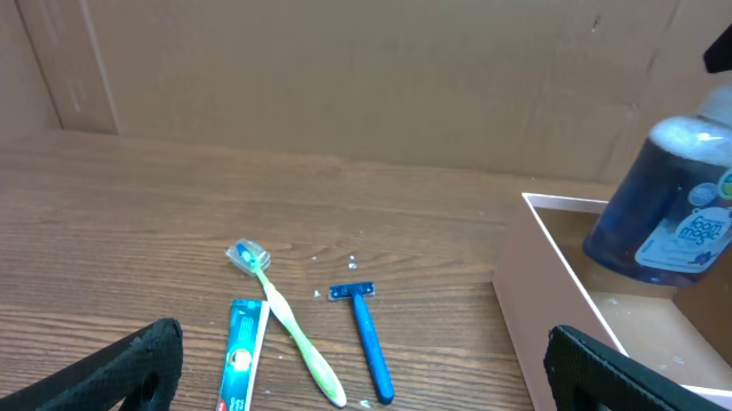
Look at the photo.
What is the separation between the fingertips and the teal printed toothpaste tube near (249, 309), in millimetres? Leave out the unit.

234

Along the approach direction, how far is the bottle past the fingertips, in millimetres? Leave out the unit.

124

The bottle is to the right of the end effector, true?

yes

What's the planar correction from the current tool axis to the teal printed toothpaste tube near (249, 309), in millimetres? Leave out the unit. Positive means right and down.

[-96, 137]

